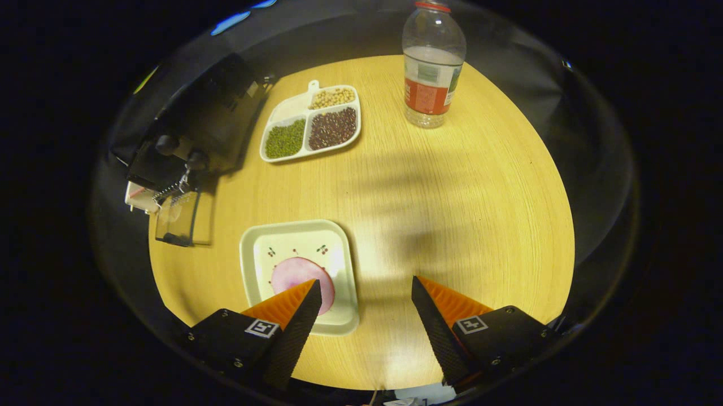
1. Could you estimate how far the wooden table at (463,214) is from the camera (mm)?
That's 173mm.
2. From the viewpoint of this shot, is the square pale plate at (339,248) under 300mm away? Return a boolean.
True
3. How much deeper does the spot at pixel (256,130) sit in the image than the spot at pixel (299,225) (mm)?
Roughly 79mm.
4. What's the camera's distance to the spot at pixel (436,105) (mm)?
Around 160mm.
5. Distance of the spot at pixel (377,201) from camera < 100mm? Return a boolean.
False
